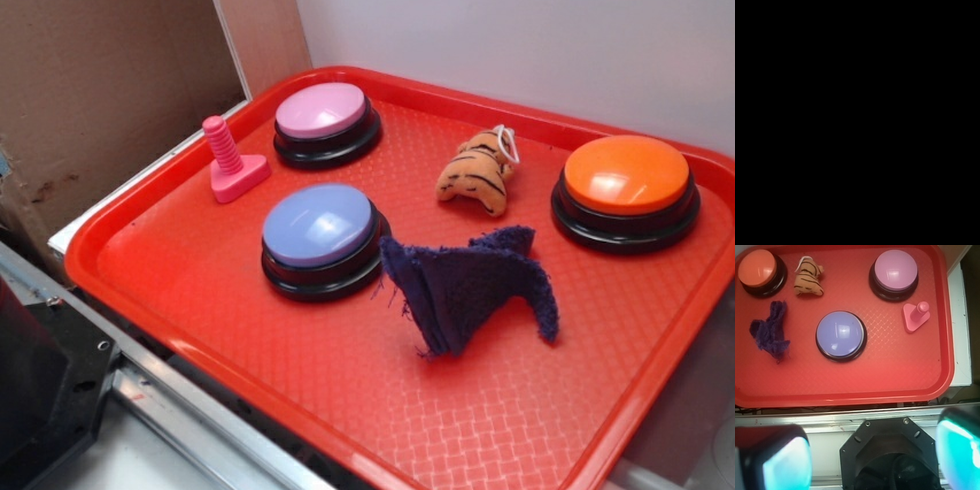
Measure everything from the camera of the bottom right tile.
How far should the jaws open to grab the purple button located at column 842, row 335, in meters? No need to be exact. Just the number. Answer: 0.08
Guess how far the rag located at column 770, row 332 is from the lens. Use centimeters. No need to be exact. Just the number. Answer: 25
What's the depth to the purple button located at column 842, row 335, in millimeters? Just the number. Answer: 271
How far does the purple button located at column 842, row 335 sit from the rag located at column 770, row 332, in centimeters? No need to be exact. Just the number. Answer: 11
